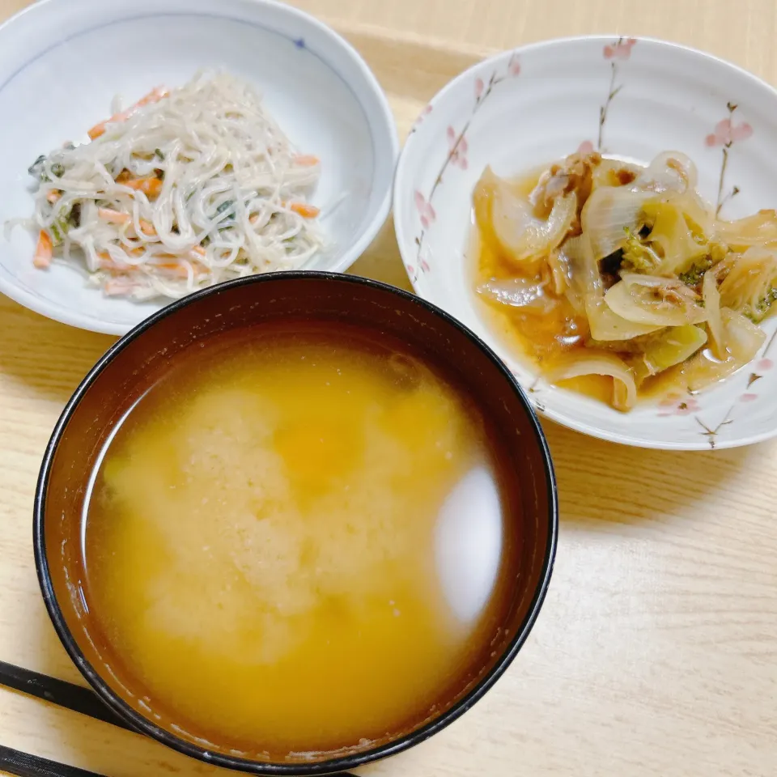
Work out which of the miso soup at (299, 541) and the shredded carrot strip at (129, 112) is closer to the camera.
The miso soup is closest.

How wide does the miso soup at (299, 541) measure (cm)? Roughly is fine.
Around 10 cm across.

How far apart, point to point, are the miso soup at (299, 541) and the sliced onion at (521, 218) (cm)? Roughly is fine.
Around 13 cm.

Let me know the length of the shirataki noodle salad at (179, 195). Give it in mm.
95 mm.

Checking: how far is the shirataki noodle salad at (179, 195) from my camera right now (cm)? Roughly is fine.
Depth: 30 cm.

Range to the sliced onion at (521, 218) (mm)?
I'd estimate 308 mm.

